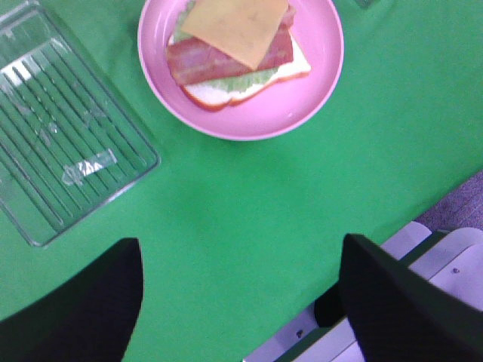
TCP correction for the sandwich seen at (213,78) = left: 22 mm / up: 20 mm
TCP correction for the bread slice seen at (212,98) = left: 24 mm / up: 1 mm
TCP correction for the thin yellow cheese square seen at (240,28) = right: 5 mm / up: 67 mm
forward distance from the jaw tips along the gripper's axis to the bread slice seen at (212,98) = 277 mm
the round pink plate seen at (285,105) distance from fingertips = 304 mm
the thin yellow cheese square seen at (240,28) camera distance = 379 mm
